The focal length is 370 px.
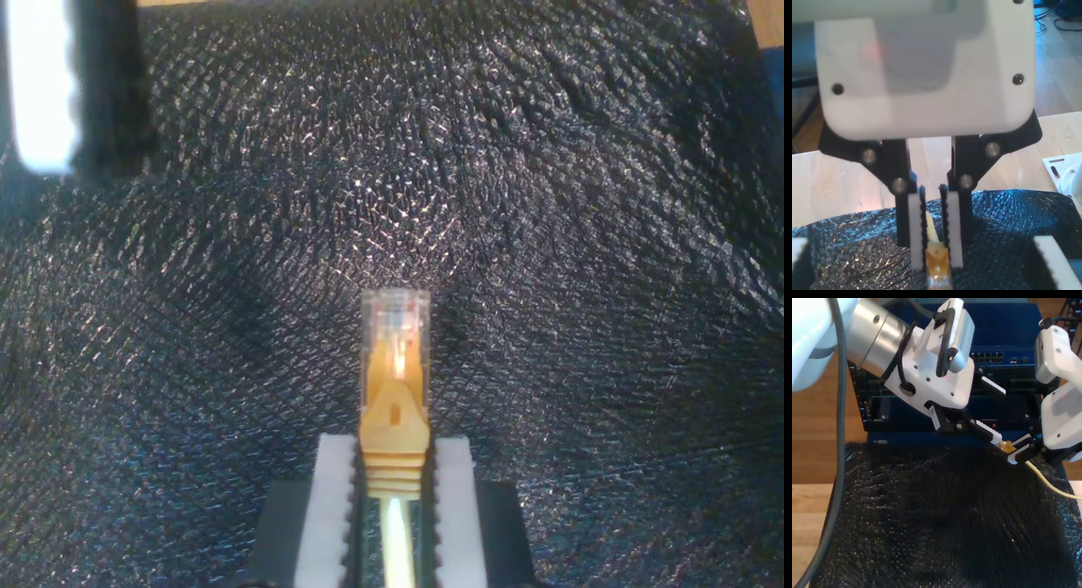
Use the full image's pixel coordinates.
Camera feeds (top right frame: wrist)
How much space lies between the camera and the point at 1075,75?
6.594ft

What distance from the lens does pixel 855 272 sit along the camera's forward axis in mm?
467

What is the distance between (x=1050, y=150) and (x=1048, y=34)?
1749 millimetres

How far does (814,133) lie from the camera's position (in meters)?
1.739

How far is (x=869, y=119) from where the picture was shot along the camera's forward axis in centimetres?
12.7

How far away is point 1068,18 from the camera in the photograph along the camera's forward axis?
2356 millimetres

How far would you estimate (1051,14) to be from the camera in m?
2.387

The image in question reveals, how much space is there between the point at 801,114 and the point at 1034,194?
4.466ft

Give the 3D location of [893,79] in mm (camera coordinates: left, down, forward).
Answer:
(15, -22, 124)

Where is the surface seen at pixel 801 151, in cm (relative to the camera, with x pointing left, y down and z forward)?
(61.5, 2.9, 167.2)

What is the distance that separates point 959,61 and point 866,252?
1.341 feet

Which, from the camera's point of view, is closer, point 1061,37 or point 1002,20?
point 1002,20

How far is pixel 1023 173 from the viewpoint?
67.7 centimetres

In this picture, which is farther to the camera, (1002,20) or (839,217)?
(839,217)

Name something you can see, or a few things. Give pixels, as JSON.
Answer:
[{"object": "orange boot", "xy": [937, 260]}]

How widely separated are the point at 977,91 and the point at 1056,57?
2151mm

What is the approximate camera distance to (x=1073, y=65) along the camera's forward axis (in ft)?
6.780

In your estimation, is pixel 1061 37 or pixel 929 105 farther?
pixel 1061 37
